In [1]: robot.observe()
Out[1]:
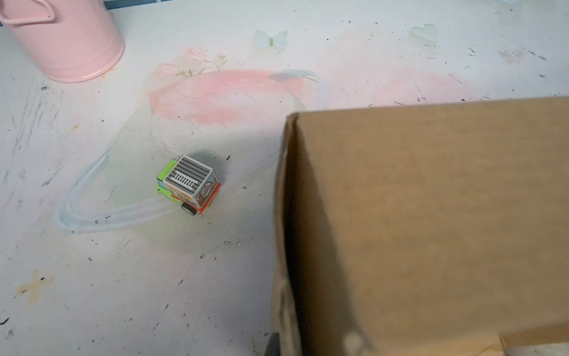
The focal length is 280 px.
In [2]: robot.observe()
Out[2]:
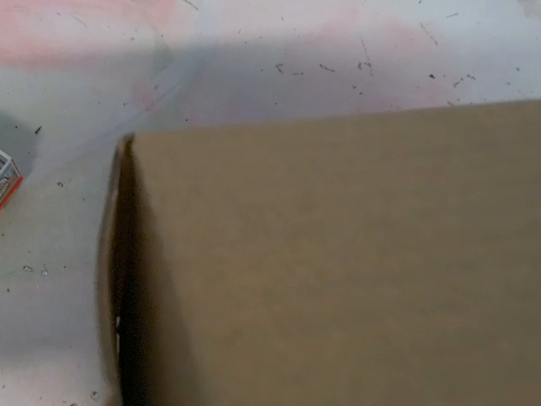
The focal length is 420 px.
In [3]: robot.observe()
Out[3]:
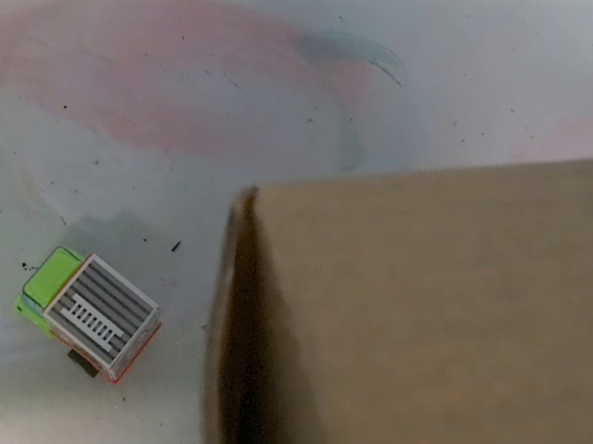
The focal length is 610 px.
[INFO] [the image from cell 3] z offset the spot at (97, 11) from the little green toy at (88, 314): 9cm.
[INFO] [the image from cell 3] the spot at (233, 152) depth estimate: 28cm.
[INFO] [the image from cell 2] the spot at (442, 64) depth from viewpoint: 34cm.
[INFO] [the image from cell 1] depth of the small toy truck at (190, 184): 21cm.
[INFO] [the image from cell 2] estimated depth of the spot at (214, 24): 29cm.
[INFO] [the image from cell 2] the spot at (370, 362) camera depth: 5cm.
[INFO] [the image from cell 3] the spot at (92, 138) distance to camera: 26cm.
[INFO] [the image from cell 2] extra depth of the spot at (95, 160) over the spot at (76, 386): 4cm.
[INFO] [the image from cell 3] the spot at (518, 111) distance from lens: 32cm.
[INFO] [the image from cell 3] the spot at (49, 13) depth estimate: 28cm.
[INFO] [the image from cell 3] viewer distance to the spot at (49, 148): 26cm.
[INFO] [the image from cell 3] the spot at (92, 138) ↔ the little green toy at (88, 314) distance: 9cm.
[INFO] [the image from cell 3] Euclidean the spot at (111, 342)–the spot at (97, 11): 15cm.
